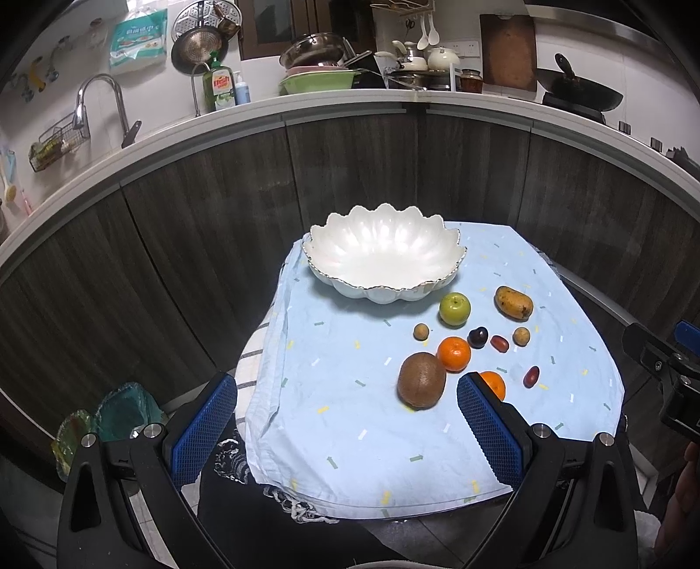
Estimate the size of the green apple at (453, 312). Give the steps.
Physical size ≈ 4.9 cm
Edge pixels: (451, 326), (458, 292)
Size in pixels = √((458 - 451)² + (326 - 292)²) = 35 px
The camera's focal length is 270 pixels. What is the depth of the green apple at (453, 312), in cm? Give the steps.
Distance from the camera = focal length × physical size / size in pixels = 270 × 4.9 / 35 = 37.8 cm
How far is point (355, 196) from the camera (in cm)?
73.8
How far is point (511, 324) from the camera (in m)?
0.37
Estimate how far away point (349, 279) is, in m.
0.48
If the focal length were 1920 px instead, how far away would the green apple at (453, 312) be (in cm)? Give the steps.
Distance from the camera = focal length × physical size / size in pixels = 1920 × 4.9 / 35 = 268.8 cm
